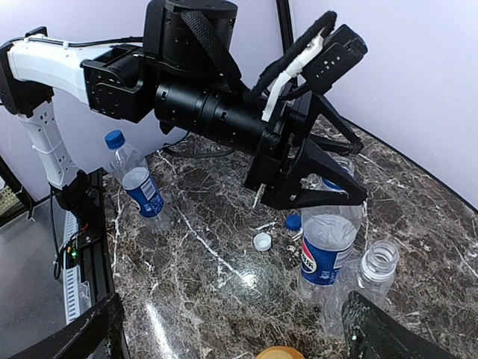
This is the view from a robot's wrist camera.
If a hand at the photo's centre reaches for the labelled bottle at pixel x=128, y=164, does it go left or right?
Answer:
Left
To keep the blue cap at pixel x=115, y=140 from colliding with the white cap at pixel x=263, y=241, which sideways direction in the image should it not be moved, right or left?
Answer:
Right
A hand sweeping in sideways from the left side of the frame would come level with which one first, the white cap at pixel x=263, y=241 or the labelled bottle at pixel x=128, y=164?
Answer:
The labelled bottle
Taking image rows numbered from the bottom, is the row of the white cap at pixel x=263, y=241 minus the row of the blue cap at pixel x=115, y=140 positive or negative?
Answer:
Negative
